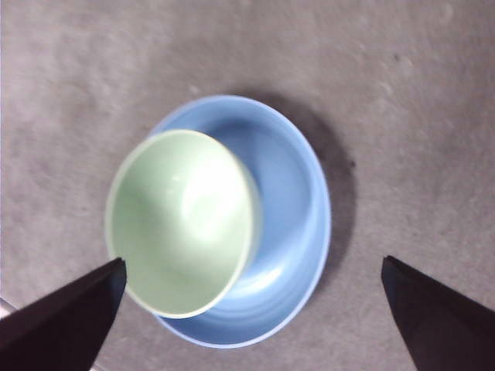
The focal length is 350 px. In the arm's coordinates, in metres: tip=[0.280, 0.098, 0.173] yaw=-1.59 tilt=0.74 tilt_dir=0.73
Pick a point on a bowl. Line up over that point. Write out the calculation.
Bowl: at (181, 220)
Where the gripper would land: (364, 254)
Offset right in the picture ~ -0.160 m
Offset up in the picture ~ 0.025 m
Picture right, in the arm's axes = (cos(yaw), sin(yaw)) = (cos(-1.59), sin(-1.59)) = (-0.019, -1.000)
Picture up, in the arm's axes = (-sin(yaw), cos(yaw)) = (1.000, -0.019)
Move = offset right * picture right + offset up * picture up = -0.160 * (-0.019, -1.000) + 0.025 * (1.000, -0.019) = (0.028, 0.160) m
Goal = tip + move = (0.280, 0.098) + (0.028, 0.160) = (0.308, 0.258) m
Length of the move = sqrt(0.028**2 + 0.160**2) = 0.162 m
Lined up to begin with (within 0.02 m)? 0.162 >= 0.02, so no
